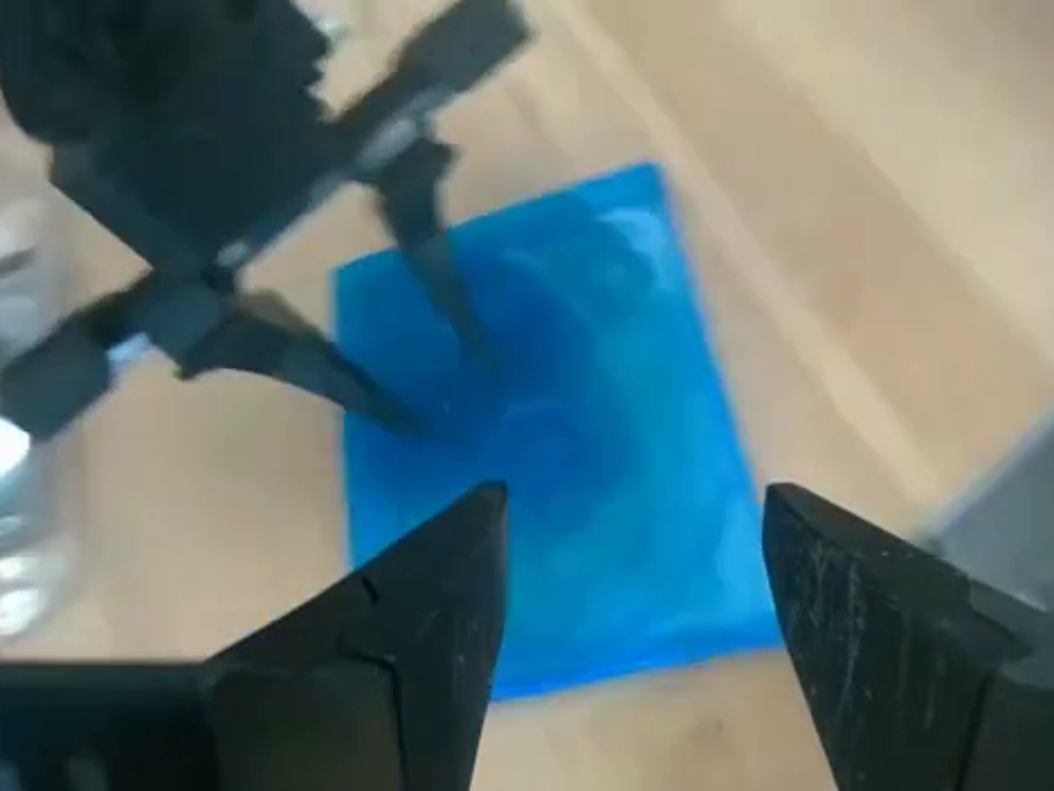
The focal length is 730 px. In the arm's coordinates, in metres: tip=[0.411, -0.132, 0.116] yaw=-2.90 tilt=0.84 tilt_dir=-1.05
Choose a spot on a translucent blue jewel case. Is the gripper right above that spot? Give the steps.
Translucent blue jewel case: pixel (578, 428)
Spot straight below the gripper: (733, 638)
Gap right in the image ≈ -0.046 m
Gap up in the image ≈ 0.071 m
Image right, in the arm's axes = (cos(yaw), sin(yaw)) = (cos(-2.90), sin(-2.90)) = (-0.971, -0.239)
Image up, in the arm's axes = (-sin(yaw), cos(yaw)) = (0.239, -0.971)
Move = gap right × image right + gap up × image up = -0.046 × (-0.971, -0.239) + 0.071 × (0.239, -0.971) = (0.062, -0.058) m
New position = tip + move = (0.411, -0.132) + (0.062, -0.058) = (0.473, -0.190) m
Length of the move = √(0.062² + (-0.058)²) = 0.085 m
Lined up (within 0.02 m)? 0.085 ≥ 0.02, so no
